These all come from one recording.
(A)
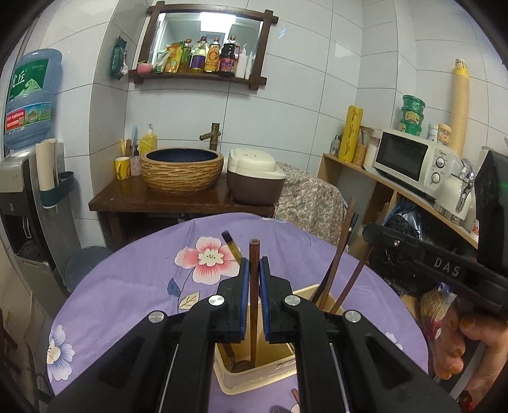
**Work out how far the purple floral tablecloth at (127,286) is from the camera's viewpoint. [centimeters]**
31.8

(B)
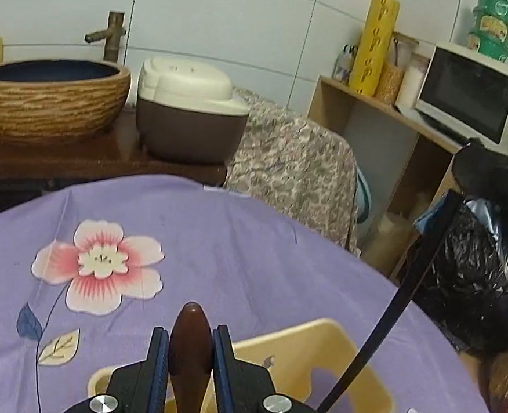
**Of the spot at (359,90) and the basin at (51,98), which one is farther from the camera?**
spot at (359,90)

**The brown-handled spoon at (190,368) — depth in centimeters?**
10.9

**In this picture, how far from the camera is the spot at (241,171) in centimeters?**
80.7

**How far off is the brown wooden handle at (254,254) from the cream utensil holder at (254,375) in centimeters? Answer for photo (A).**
12.1

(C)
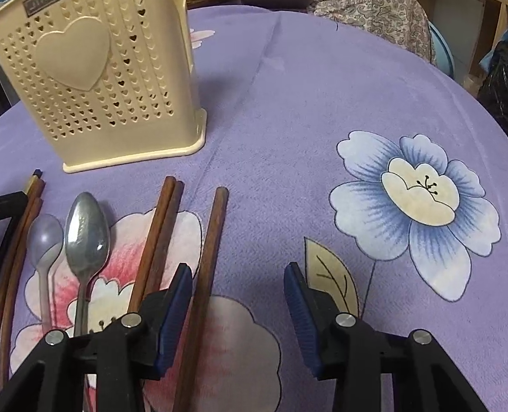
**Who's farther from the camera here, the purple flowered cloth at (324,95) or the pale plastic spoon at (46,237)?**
purple flowered cloth

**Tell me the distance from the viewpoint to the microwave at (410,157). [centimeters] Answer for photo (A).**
69.6

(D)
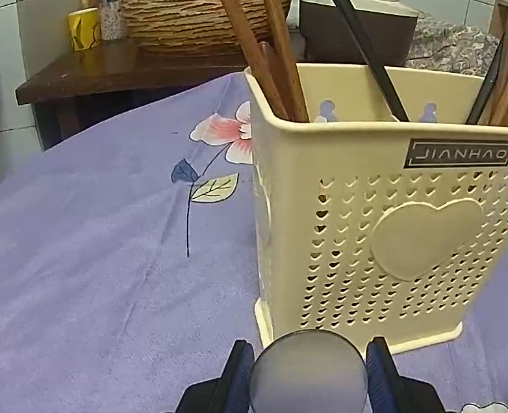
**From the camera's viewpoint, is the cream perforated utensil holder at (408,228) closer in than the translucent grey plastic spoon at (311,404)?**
No.

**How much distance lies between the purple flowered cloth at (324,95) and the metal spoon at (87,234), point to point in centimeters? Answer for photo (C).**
23.4

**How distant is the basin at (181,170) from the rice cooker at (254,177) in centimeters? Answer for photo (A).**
27.0

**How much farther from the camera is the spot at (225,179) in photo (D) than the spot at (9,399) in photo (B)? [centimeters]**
16.3

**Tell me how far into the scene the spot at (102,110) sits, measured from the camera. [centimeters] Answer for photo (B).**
67.6

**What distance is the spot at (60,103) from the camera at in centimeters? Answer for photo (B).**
58.6

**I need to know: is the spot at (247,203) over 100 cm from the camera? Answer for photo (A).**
No.

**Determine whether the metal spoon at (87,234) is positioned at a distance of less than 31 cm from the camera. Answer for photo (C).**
Yes.

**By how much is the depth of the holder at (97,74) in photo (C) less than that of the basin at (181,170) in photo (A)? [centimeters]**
53.9

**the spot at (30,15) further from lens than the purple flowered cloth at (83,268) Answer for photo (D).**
Yes.

